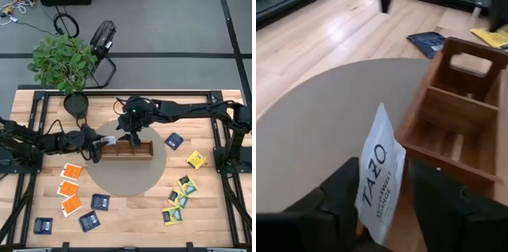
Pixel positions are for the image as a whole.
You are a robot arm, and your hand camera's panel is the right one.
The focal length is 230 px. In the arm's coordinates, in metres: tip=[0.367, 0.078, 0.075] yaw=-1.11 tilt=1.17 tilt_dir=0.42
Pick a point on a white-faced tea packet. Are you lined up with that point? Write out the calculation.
White-faced tea packet: pixel (379, 174)
Going straight down, the gripper lands at: (386, 170)
Error right in the image ~ -0.004 m
Error up in the image ~ -0.005 m
Image right, in the arm's axes = (cos(yaw), sin(yaw)) = (cos(-1.11), sin(-1.11)) = (0.445, -0.896)
Image up, in the arm's axes = (-sin(yaw), cos(yaw)) = (0.896, 0.445)
Move = error right * image right + error up * image up = -0.004 * (0.445, -0.896) + (-0.005) * (0.896, 0.445) = (-0.006, 0.001) m
Target = tip + move = (0.367, 0.078) + (-0.006, 0.001) = (0.361, 0.079) m
Length of the move = sqrt((-0.006)**2 + 0.001**2) = 0.006 m
Lined up (within 0.02 m)? 0.006 < 0.02, so yes
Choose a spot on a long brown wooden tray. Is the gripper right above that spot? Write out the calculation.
Long brown wooden tray: pixel (459, 124)
Going straight down, the gripper lands at: (386, 170)
Error right in the image ~ 0.084 m
Error up in the image ~ 0.095 m
Image right, in the arm's axes = (cos(yaw), sin(yaw)) = (cos(-1.11), sin(-1.11)) = (0.445, -0.896)
Image up, in the arm's axes = (-sin(yaw), cos(yaw)) = (0.896, 0.445)
Move = error right * image right + error up * image up = 0.084 * (0.445, -0.896) + 0.095 * (0.896, 0.445) = (0.122, -0.033) m
Target = tip + move = (0.367, 0.078) + (0.122, -0.033) = (0.489, 0.045) m
Length of the move = sqrt(0.122**2 + (-0.033)**2) = 0.126 m
Lined up (within 0.02 m)? 0.126 >= 0.02, so no
